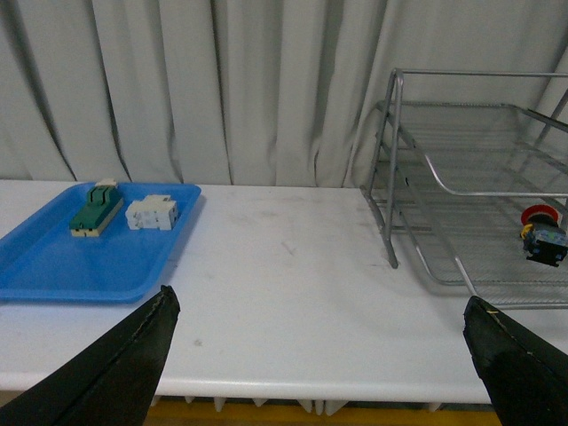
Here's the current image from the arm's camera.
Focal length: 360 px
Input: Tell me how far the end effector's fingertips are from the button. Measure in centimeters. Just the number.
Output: 40.1
